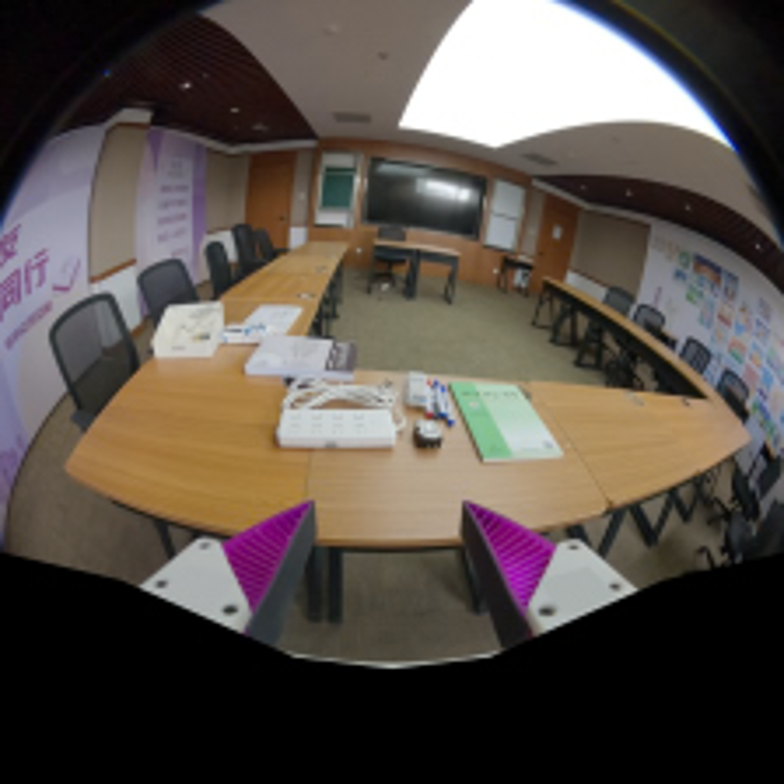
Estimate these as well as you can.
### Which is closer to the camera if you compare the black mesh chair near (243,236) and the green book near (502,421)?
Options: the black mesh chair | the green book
the green book

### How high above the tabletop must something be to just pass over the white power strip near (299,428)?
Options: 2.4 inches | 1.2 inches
1.2 inches

